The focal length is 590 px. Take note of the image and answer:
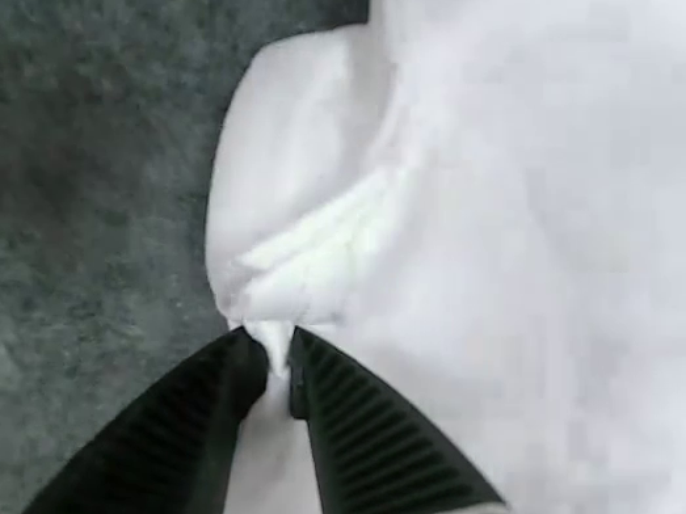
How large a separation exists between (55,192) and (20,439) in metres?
0.076

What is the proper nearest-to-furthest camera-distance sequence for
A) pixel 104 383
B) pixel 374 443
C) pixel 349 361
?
1. pixel 374 443
2. pixel 349 361
3. pixel 104 383

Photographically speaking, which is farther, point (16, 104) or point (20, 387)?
point (20, 387)

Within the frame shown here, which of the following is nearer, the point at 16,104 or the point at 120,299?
the point at 16,104

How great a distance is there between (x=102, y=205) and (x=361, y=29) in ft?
0.209

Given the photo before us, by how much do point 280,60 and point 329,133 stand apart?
1.6 cm

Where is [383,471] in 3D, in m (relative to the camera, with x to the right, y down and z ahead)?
(0.006, 0.033, 0.092)

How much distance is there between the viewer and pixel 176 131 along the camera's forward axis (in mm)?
116

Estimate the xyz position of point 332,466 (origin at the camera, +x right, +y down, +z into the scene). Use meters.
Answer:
(-0.002, 0.033, 0.094)

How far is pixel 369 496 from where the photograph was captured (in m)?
0.087

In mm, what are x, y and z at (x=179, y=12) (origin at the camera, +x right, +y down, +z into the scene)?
(-29, -44, 106)

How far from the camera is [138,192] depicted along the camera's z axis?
12.2cm

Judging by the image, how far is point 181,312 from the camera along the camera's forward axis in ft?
0.448

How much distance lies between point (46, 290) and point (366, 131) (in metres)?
0.082

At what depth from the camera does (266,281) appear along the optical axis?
4.85 inches

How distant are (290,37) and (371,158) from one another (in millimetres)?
26

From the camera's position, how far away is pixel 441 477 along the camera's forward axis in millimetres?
91

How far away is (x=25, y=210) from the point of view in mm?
124

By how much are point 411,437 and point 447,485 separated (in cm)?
1.2

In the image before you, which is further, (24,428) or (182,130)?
(24,428)

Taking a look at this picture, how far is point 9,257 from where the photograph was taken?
0.424ft

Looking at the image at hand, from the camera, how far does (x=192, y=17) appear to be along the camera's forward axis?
107 millimetres

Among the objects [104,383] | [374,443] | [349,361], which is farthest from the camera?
[104,383]
